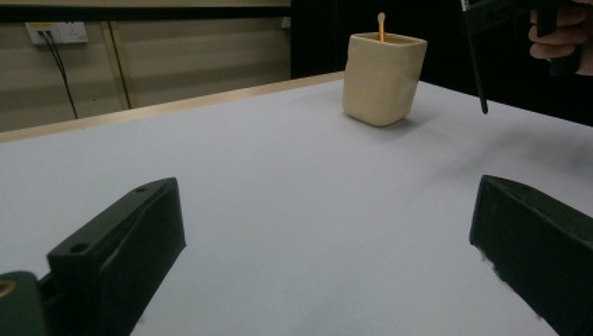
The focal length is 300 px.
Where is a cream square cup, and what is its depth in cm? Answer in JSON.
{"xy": [383, 66], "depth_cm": 37.5}
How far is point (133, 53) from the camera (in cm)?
133.7
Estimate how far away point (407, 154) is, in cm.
36.1
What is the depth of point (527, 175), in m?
0.335
